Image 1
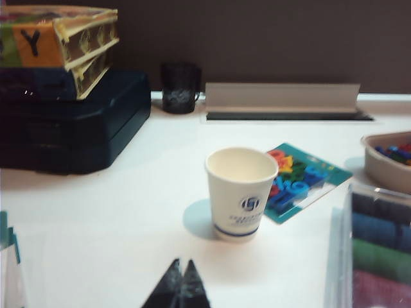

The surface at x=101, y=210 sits 35.8 cm from the camera.
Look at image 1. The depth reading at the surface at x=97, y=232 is 32.6 cm.
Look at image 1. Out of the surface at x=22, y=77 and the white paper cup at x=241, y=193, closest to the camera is the white paper cup at x=241, y=193.
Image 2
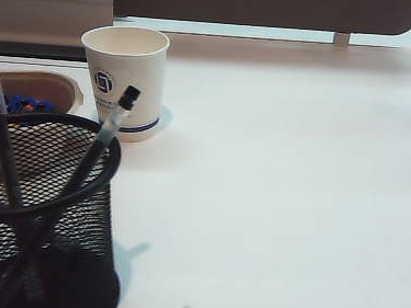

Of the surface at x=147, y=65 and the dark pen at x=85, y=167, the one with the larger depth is the surface at x=147, y=65.
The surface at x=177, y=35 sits 71.3 cm from the camera.
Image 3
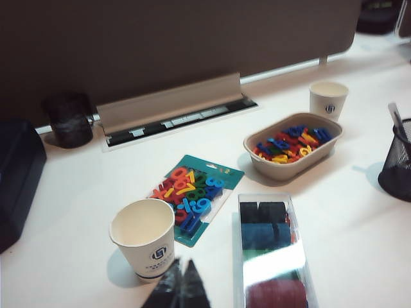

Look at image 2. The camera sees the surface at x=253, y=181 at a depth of 40.5 cm.
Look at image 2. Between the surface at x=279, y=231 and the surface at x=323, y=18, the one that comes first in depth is the surface at x=279, y=231.
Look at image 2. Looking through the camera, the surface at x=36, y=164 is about 28.3 cm away.
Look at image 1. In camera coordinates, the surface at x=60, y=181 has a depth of 40.9 cm.
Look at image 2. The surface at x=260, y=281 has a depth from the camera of 31.0 cm.
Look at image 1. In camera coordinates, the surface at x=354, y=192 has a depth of 34.1 cm.
